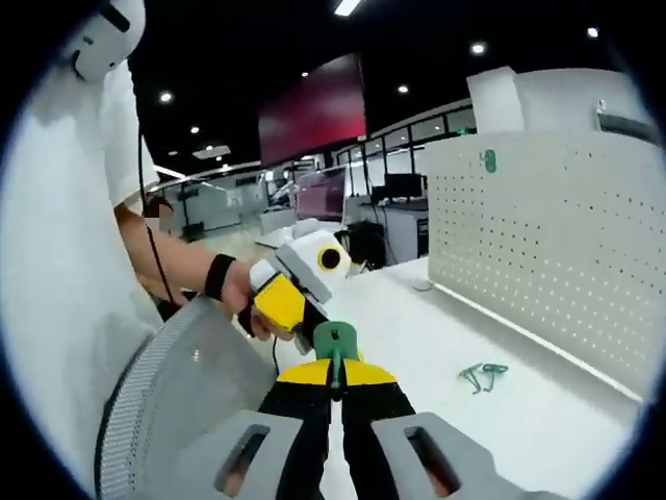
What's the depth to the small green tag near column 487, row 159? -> Approx. 31.4 cm
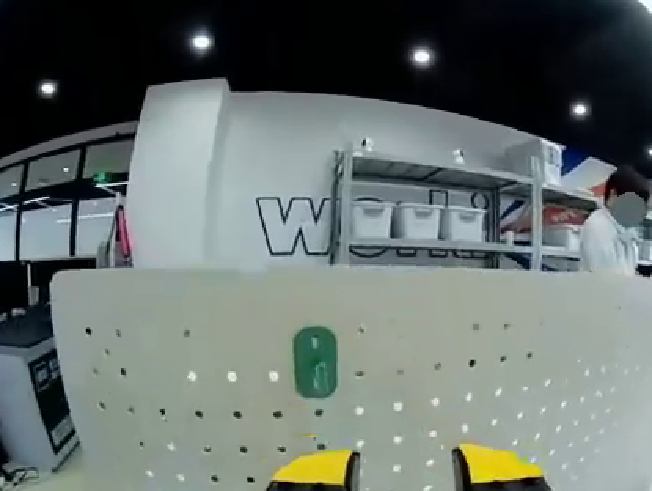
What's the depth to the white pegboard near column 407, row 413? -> Approx. 19.2 cm
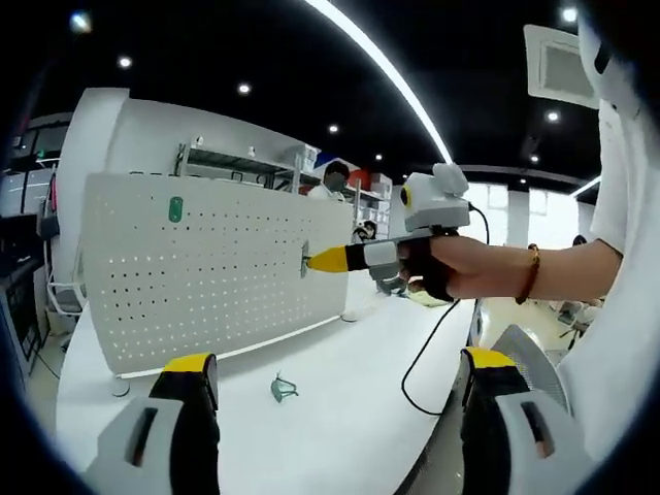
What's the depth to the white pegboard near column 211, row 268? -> Approx. 37.7 cm
